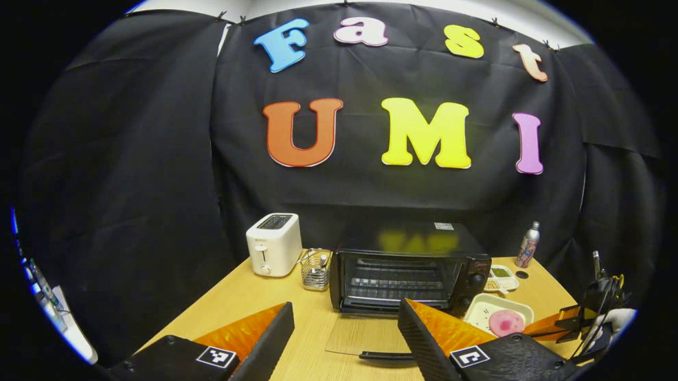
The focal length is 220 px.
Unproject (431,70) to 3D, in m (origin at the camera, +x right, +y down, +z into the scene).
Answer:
(0.335, -0.534, 0.666)

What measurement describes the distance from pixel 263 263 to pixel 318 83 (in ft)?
2.373

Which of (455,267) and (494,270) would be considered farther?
(494,270)

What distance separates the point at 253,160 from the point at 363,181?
1.378 feet

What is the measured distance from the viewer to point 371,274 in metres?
0.528

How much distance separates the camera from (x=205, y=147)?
723mm

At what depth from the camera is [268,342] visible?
84mm

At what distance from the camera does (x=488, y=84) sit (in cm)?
63.4

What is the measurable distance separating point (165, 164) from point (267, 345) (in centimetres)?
80.0

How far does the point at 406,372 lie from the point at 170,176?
916mm

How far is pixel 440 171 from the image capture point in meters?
0.717

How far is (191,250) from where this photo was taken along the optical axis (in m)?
0.687

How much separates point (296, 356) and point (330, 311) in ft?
0.518

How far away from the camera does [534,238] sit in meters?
0.477

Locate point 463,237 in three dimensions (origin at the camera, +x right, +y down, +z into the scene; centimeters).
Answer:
(27.9, 11.3, 42.5)

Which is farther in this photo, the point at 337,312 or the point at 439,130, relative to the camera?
the point at 439,130

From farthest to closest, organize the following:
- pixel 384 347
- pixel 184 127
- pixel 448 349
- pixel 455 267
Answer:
1. pixel 184 127
2. pixel 455 267
3. pixel 384 347
4. pixel 448 349

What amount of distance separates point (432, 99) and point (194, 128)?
0.884 meters

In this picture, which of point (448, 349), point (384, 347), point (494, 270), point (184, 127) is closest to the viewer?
point (448, 349)

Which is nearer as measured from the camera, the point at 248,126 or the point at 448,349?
the point at 448,349

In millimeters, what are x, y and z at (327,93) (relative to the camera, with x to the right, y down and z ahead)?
(-47, -409, 742)

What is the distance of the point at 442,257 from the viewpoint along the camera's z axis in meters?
0.347

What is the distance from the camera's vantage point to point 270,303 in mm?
448
